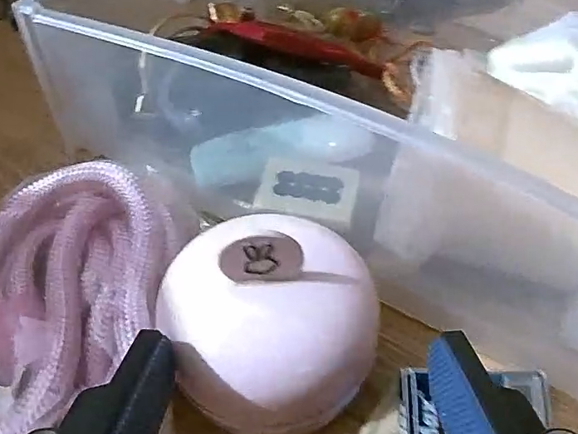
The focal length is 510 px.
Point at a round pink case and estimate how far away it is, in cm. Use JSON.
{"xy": [271, 358], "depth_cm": 11.4}
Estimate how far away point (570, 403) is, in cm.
13.8
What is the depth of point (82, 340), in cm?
13.7
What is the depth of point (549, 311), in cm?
12.2
